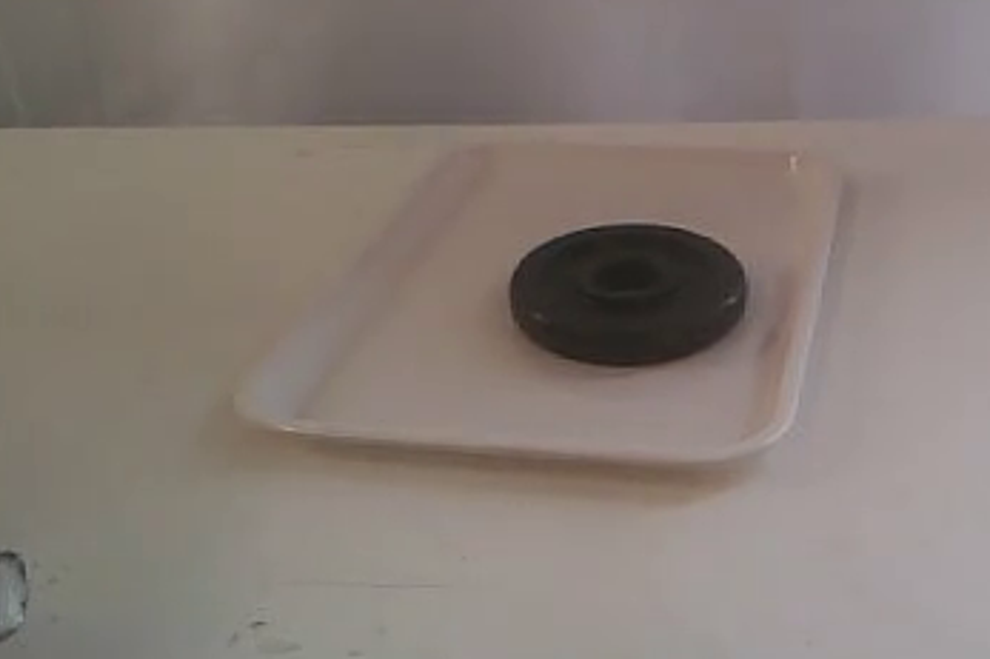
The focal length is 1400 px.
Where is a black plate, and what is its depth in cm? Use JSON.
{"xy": [631, 295], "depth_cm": 53.2}
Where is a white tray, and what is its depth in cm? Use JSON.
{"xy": [383, 386], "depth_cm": 52.1}
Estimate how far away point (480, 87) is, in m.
0.800
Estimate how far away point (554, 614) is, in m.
0.410
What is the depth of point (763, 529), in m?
0.437
